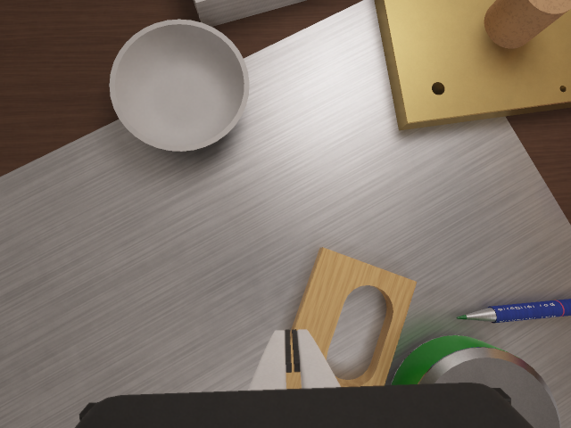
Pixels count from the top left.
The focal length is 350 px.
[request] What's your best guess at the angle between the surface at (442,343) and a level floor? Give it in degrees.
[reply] 90 degrees
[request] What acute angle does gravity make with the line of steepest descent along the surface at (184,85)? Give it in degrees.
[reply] 90 degrees
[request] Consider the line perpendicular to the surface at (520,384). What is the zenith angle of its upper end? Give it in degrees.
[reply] 0 degrees
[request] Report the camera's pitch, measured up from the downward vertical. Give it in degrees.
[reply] 7 degrees
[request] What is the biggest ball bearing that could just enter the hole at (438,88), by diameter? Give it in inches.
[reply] 0.3 inches
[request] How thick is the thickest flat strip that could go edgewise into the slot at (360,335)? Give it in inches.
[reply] 1.2 inches
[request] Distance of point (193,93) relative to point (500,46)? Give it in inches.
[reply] 7.8 inches
